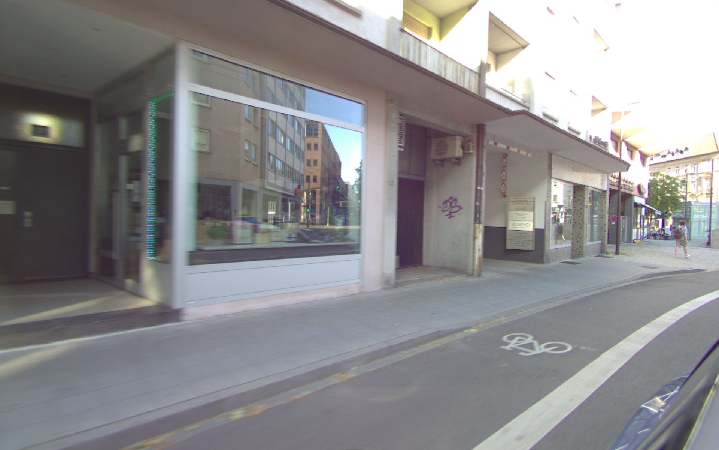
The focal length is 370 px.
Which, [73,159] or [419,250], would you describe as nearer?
[73,159]

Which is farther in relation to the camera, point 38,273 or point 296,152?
point 296,152

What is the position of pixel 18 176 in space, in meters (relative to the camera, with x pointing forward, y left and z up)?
(6.19, 5.60, 0.70)

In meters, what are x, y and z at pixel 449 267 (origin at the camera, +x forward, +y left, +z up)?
(9.85, -2.50, -1.21)

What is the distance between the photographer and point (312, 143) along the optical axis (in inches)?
354

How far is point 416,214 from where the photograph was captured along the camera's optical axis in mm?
10119

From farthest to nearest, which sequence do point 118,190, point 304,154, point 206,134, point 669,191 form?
point 669,191 > point 206,134 > point 304,154 > point 118,190

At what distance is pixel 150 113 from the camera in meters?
5.18

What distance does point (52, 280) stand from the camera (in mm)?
6282

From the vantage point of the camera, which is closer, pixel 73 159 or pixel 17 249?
pixel 17 249

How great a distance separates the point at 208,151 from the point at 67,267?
4.43 metres

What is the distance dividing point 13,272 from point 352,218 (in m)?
5.76

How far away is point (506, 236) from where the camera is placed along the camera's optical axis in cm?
1380

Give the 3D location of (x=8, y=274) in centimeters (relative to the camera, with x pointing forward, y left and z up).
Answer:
(613, 572, -86)

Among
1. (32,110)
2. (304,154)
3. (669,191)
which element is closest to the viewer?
(32,110)

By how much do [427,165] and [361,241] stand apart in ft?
14.5

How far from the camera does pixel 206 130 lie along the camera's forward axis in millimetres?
10011

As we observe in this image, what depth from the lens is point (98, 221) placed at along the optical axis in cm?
673

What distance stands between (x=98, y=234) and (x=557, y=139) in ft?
38.6

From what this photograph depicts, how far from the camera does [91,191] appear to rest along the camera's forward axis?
6.74 metres

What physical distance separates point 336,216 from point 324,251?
86cm

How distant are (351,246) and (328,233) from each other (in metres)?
0.52

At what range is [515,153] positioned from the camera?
1360 cm
